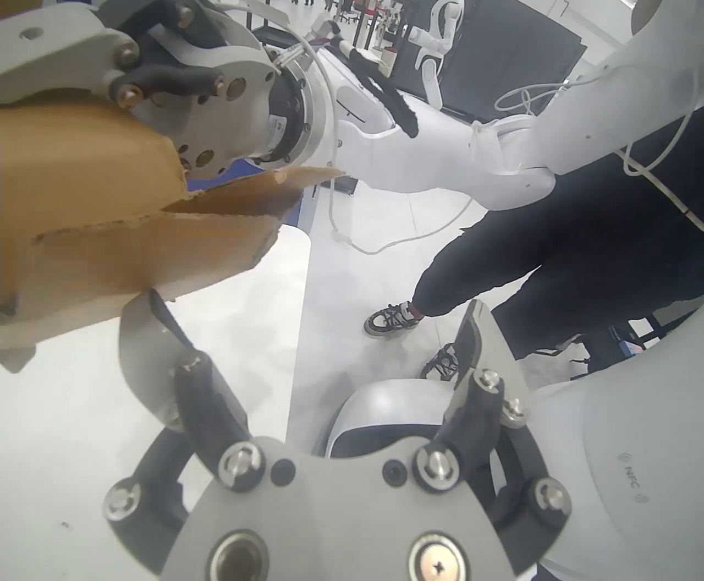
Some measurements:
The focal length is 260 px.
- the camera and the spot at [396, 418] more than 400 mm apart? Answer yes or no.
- Yes.
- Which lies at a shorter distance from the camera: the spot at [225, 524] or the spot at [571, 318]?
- The spot at [225, 524].
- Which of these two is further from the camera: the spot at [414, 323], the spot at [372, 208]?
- The spot at [372, 208].
